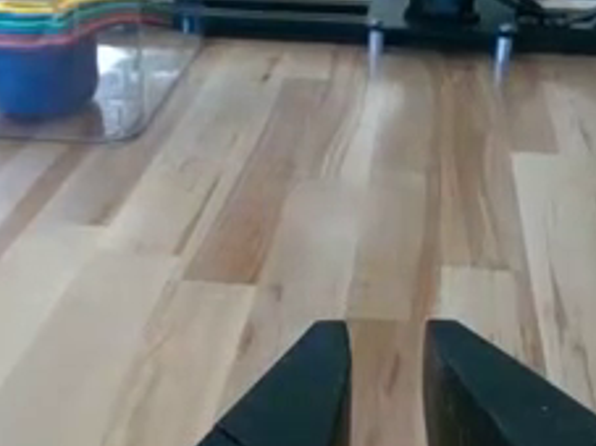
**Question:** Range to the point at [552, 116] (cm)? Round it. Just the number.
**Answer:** 61

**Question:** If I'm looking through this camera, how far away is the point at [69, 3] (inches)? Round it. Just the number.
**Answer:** 21

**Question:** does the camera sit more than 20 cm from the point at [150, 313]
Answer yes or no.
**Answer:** Yes.

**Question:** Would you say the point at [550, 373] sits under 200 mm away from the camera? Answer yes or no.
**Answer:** No.

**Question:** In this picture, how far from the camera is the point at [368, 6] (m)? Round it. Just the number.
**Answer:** 0.76

